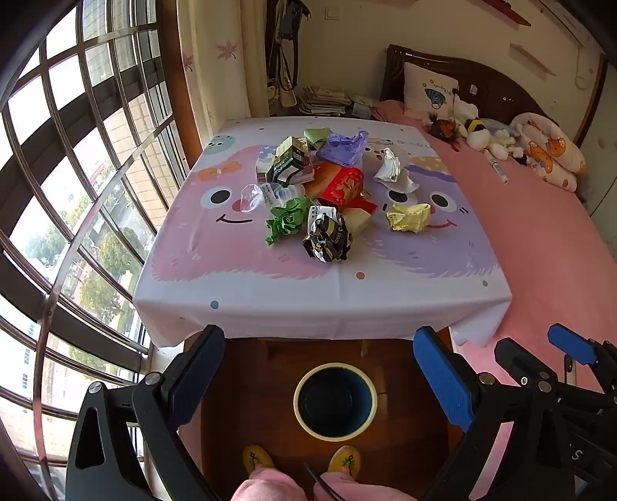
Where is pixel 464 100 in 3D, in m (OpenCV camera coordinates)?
(1.003, -1.115, 1.103)

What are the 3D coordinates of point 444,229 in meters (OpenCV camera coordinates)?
(0.247, -0.066, 0.415)

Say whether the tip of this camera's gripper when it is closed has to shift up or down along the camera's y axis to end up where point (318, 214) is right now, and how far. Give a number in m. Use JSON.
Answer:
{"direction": "up", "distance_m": 0.107}

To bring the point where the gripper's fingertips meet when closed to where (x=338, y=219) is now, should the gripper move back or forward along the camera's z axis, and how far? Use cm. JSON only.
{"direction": "forward", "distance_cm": 18.3}

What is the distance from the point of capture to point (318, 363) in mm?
893

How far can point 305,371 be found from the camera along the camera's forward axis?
871 millimetres

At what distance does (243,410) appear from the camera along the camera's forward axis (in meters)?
0.760

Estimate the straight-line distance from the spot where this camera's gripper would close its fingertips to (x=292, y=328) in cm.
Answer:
24.0

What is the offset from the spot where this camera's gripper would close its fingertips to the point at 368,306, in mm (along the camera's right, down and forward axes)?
(70, 25, 193)

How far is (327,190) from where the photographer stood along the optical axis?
389 mm

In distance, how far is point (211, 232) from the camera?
38.8 cm

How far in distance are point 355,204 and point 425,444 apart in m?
0.974

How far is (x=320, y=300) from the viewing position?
1.069 feet

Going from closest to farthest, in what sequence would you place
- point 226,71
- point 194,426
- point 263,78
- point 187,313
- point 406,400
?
1. point 187,313
2. point 226,71
3. point 194,426
4. point 263,78
5. point 406,400

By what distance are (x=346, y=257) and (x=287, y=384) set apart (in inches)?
27.34

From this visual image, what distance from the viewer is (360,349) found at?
937 mm

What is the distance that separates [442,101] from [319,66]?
2.569ft

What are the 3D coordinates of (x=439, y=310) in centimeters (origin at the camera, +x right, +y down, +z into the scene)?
(19.1, 7.5, 33.5)

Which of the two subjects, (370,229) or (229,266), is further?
(370,229)

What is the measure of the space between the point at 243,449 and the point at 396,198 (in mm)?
981

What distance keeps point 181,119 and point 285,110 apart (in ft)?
1.998

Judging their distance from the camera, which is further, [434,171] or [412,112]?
[412,112]

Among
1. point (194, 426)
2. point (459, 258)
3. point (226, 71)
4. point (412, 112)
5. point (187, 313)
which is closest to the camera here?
point (187, 313)

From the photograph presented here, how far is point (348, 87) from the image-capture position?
1.247m

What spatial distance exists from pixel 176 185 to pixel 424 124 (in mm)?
1223

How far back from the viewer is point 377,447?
69.7cm

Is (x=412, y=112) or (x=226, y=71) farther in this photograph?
(x=412, y=112)
